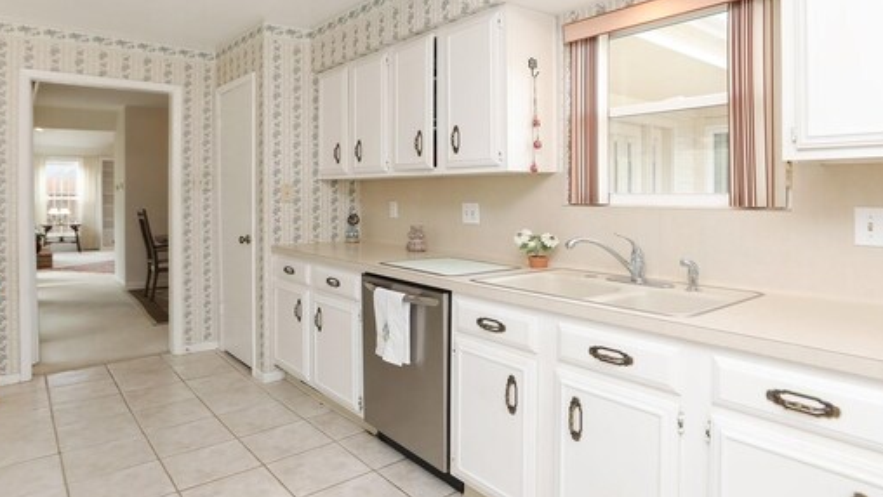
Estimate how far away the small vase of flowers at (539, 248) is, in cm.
255.3
